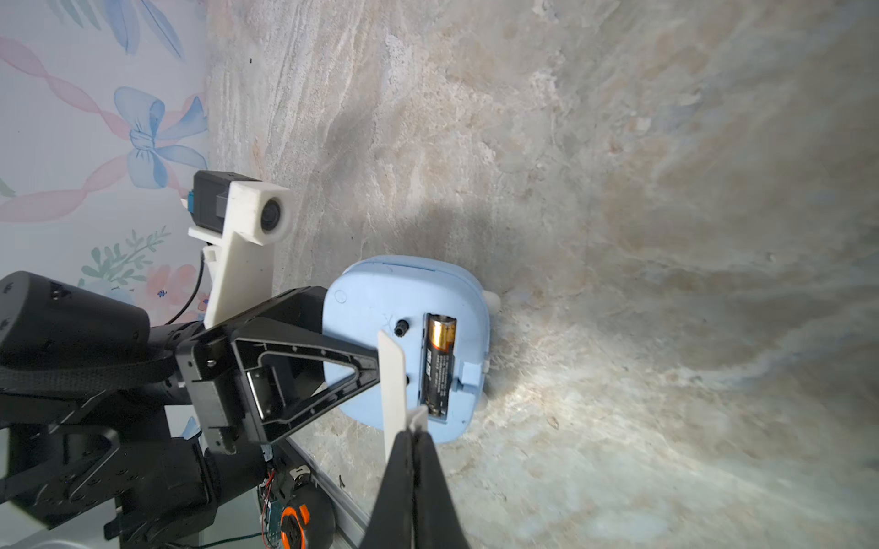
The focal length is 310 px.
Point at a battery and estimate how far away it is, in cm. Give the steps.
Pixel: (441, 325)
Edge pixels: (434, 416), (442, 315)
Apparent span = sqrt((442 - 434)^2 + (416 - 315)^2) = 101 px
Actual span: about 5.1 cm
Depth = focal length * actual span / apparent span = 310 * 5.1 / 101 = 15.7 cm
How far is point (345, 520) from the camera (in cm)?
29.7
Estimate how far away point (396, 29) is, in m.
0.23
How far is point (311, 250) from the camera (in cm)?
31.4
